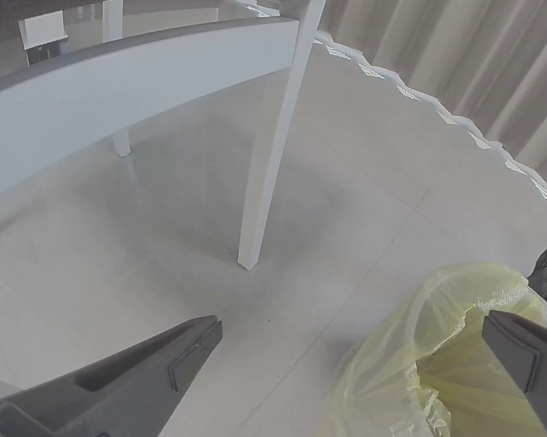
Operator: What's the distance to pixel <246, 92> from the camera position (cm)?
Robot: That's 86.3 cm.
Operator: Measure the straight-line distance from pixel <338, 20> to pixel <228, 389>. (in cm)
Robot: 153.2 cm or so.
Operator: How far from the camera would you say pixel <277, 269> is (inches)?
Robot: Pixel <277, 269> sits about 20.2 in away.
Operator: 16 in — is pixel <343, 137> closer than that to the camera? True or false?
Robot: false
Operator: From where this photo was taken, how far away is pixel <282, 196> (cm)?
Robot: Maybe 62.0 cm.
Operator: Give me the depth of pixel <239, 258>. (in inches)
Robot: It's about 19.4 in away.
